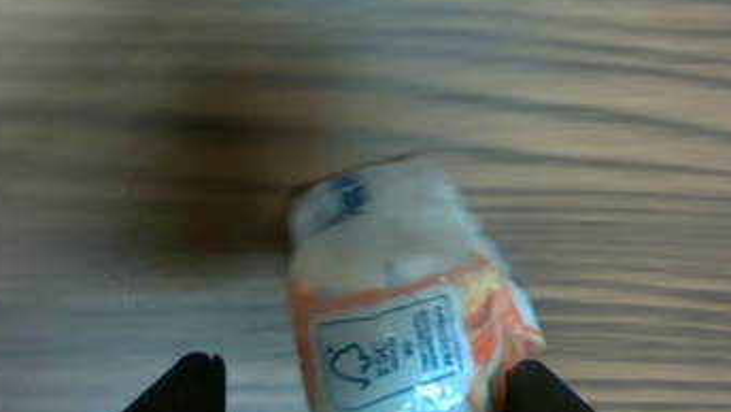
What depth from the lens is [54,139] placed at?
0.117m

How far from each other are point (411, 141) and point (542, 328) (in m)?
0.047

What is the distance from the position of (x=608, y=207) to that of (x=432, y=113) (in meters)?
0.041

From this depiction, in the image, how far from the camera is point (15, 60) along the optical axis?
0.114 m

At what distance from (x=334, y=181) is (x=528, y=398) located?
0.165ft

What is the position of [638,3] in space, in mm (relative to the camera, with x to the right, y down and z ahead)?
(53, -39, 129)

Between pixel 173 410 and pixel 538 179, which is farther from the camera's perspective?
pixel 538 179

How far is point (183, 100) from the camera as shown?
11.9cm

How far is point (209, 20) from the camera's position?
0.385 ft

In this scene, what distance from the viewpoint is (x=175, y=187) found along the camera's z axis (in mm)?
122

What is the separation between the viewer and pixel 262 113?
12.2 centimetres

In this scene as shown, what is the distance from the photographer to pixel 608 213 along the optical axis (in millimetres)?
137

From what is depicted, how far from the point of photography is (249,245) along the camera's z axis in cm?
12.6

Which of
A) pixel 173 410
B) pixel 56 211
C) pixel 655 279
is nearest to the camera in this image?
pixel 173 410

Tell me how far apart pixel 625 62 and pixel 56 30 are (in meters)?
0.104

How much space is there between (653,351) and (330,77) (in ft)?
0.286

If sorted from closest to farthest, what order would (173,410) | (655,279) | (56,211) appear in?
(173,410), (56,211), (655,279)

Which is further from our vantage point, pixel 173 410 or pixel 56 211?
pixel 56 211

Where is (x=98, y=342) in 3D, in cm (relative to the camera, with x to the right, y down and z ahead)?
(-4.7, 2.4, 12.5)

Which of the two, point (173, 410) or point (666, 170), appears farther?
point (666, 170)

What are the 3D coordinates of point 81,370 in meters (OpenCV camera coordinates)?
(-0.050, 0.029, 0.126)

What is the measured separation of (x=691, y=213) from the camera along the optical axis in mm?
140

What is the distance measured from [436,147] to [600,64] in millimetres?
36
